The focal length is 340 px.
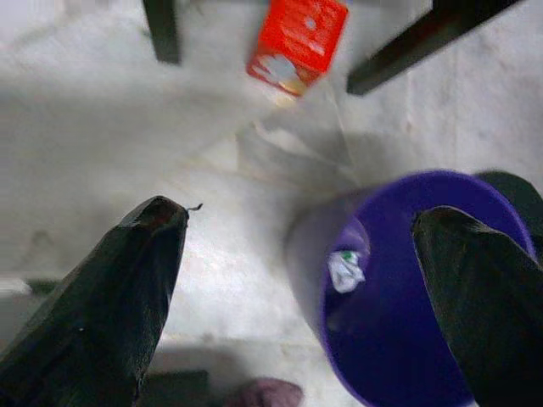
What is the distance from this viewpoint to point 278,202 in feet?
2.019

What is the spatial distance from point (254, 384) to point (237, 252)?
22.8cm

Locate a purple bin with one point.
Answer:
[407,297]

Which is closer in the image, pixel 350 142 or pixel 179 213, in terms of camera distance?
pixel 179 213

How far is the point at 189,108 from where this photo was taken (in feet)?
1.922

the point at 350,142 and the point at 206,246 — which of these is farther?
the point at 350,142

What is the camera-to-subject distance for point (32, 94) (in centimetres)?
53.0

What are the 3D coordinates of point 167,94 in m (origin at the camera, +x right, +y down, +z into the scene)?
(-0.178, -0.179, 0.575)

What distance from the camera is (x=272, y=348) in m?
0.618

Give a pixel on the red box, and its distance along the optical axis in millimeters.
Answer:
[296, 42], 500 millimeters

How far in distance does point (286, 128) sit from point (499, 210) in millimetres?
352

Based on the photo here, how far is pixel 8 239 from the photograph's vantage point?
53.9cm

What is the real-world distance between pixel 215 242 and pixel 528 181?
2.240ft

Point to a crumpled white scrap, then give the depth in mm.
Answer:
(344,270), 572 mm

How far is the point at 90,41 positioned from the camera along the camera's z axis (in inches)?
21.25

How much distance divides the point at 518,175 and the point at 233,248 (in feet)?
2.179

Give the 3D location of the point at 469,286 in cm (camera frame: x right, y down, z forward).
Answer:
(4.5, 1.9, 7.8)

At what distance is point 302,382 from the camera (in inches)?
25.28

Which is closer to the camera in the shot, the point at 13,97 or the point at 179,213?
the point at 179,213

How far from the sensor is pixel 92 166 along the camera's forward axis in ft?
1.837
